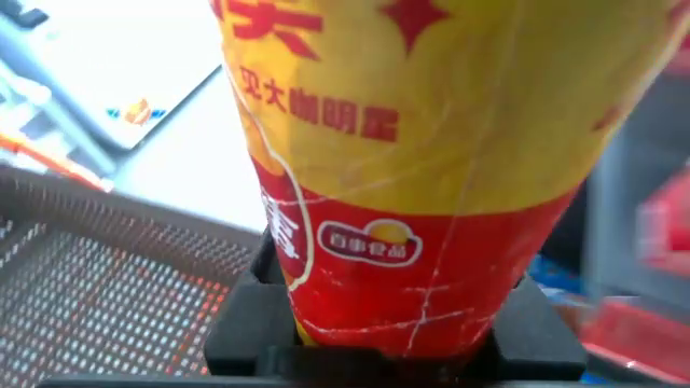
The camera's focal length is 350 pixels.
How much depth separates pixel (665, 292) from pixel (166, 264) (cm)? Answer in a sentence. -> Pixel (166, 264) is 17.2cm farther back.
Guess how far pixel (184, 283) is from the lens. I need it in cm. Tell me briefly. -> Approximately 38.5cm.
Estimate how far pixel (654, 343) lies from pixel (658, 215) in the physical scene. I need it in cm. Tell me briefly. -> Just about 8.1cm.
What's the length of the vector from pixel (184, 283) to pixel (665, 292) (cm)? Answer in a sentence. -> It's about 40.9cm.
